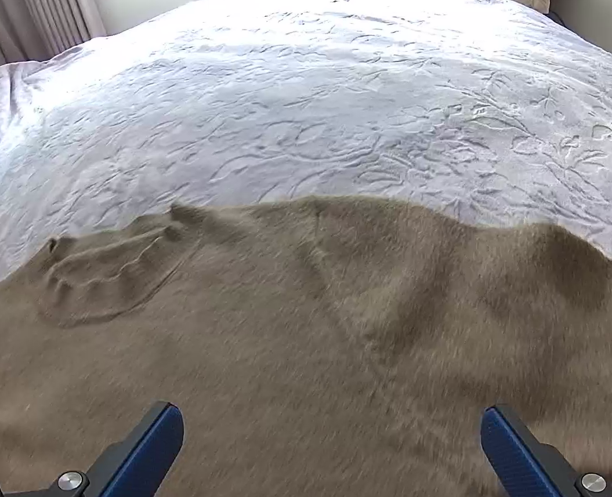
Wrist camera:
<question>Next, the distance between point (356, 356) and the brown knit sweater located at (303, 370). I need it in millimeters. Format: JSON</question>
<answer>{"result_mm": 26}</answer>
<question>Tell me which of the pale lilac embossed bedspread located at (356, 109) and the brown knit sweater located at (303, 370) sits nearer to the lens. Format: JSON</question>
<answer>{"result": "brown knit sweater"}</answer>
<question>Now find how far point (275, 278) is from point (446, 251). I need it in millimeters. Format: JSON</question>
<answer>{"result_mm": 100}</answer>
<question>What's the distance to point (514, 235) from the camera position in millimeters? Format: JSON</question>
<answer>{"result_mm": 187}</answer>
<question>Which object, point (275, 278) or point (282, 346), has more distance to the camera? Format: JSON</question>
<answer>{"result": "point (275, 278)"}</answer>
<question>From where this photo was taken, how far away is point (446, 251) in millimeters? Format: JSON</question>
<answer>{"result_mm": 194}</answer>
